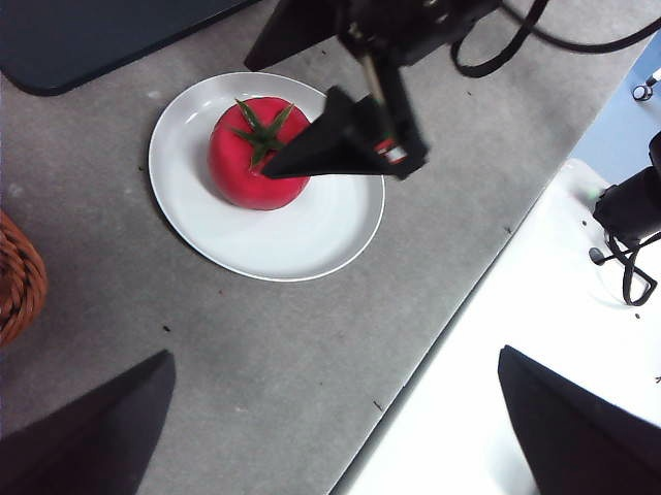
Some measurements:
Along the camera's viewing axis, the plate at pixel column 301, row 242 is 0.372 metres out.
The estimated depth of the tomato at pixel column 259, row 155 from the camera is 0.333 metres.
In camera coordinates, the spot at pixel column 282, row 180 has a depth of 0.339 metres.
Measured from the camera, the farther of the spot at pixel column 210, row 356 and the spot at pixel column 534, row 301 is the spot at pixel column 534, row 301.
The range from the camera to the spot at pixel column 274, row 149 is 0.335 metres.
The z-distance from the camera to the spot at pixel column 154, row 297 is 0.320 metres.
